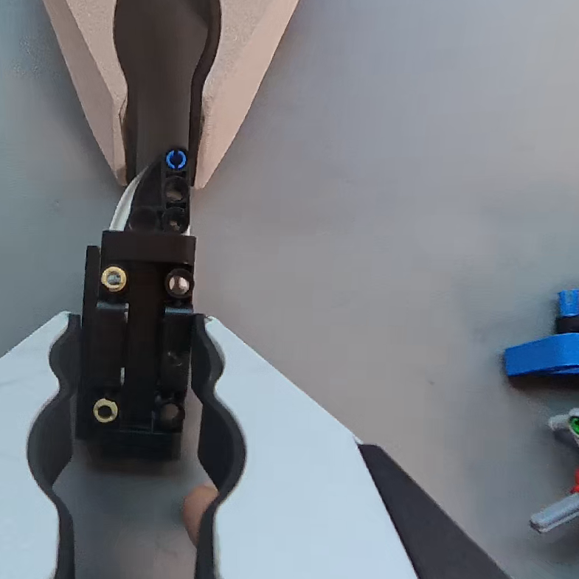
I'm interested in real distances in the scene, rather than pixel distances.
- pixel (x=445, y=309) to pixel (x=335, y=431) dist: 9.4 centimetres.
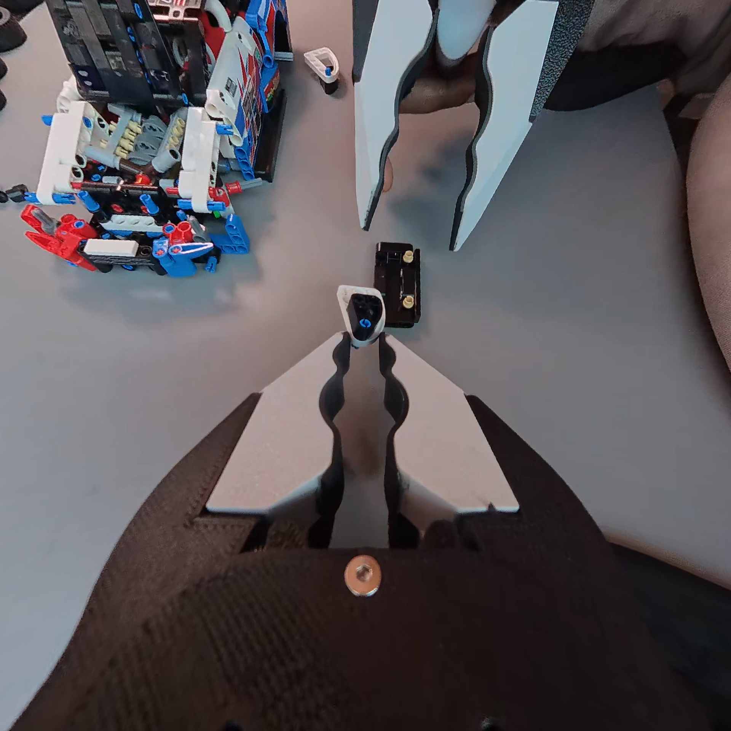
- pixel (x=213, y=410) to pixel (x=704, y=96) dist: 44.8 centimetres.
